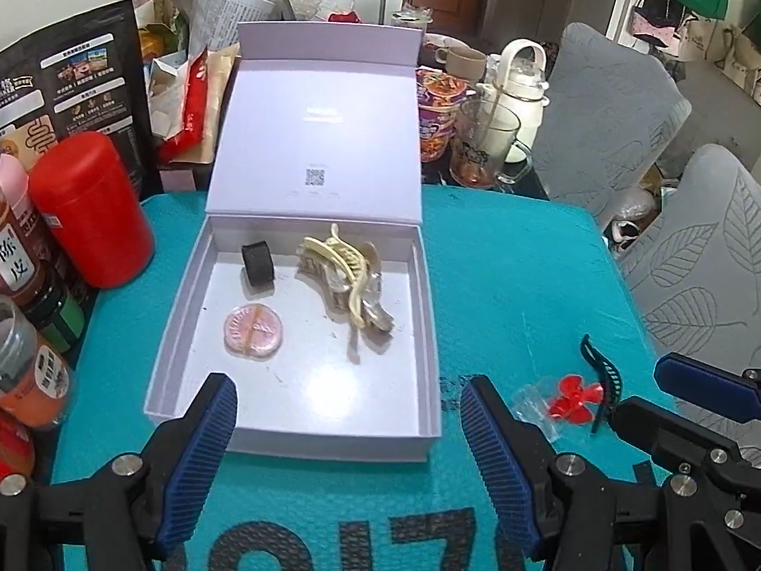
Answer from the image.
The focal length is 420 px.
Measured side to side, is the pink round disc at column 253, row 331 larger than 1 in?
yes
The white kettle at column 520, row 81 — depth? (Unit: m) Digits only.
0.522
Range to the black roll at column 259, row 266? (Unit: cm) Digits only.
40.2
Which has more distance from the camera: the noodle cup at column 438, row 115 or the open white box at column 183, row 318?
noodle cup
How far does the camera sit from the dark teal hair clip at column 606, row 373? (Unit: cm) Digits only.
35.7
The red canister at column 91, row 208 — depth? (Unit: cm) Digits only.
34.7
